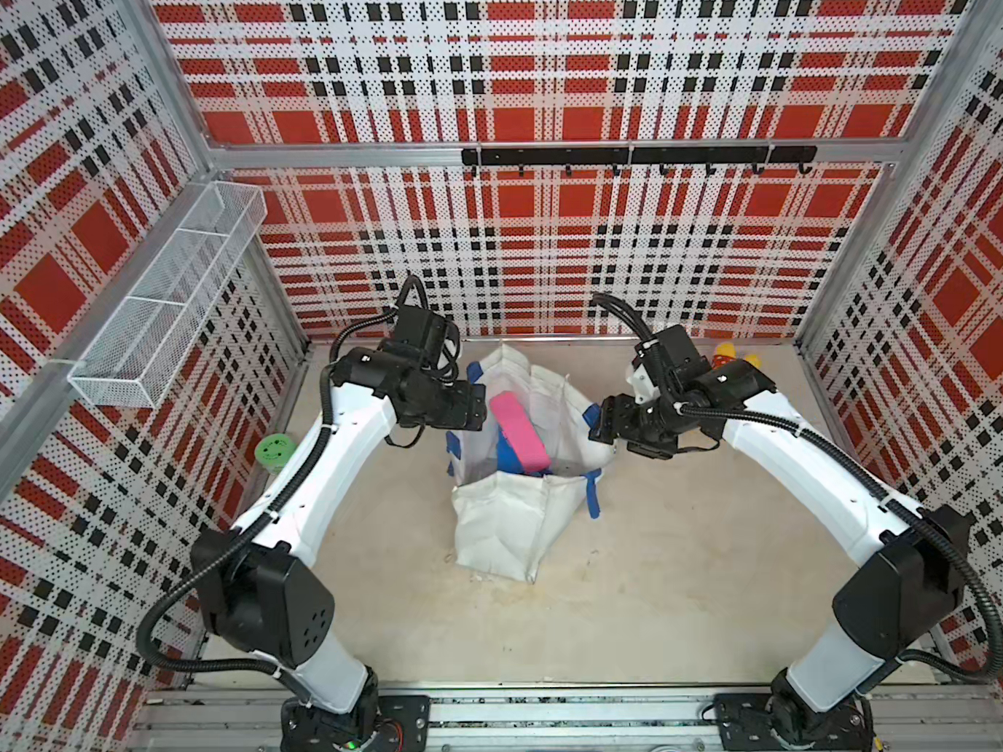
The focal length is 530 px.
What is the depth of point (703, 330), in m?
1.265
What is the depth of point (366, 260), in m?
1.111
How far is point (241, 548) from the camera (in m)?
0.450
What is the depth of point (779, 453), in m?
0.521
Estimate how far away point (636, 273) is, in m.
1.158
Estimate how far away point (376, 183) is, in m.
0.972
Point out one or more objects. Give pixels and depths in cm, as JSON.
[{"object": "black hook rail", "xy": [656, 160], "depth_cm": 90.9}]
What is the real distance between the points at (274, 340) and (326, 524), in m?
0.826
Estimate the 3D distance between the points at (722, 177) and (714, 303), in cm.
31.4
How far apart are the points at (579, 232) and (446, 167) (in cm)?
28.7
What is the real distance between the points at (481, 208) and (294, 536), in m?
0.753
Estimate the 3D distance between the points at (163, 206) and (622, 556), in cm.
92.9
